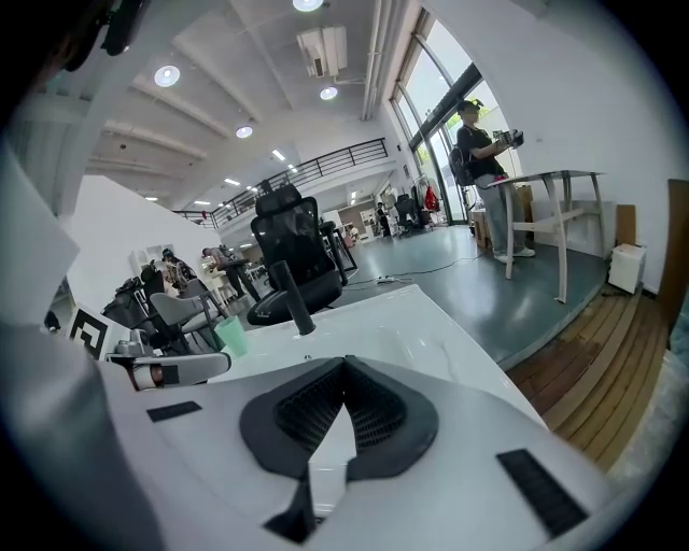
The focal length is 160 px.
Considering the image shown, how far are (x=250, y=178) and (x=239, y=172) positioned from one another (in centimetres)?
42.8

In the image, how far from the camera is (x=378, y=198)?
539.1cm

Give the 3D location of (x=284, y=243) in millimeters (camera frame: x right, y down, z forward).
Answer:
(-427, -235, 1106)

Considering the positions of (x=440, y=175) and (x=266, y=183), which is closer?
(x=440, y=175)

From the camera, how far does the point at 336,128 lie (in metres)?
4.374

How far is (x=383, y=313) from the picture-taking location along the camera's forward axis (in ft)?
1.166

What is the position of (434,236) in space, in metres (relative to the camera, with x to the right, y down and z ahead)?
(1.871, -0.851, 3.116)

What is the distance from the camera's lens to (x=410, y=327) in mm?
284

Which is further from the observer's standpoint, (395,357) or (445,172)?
(445,172)

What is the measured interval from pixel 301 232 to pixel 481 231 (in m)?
2.090

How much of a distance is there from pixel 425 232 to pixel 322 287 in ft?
12.135

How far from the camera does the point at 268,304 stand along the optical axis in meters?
0.297

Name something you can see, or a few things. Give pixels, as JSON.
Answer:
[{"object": "standing person", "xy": [479, 152]}, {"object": "white table", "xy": [560, 250]}]

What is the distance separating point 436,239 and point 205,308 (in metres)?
3.491

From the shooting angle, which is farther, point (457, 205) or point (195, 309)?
point (457, 205)

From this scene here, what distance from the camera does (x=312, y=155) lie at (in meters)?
4.697

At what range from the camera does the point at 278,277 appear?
34.4cm

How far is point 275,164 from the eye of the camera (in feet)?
15.277
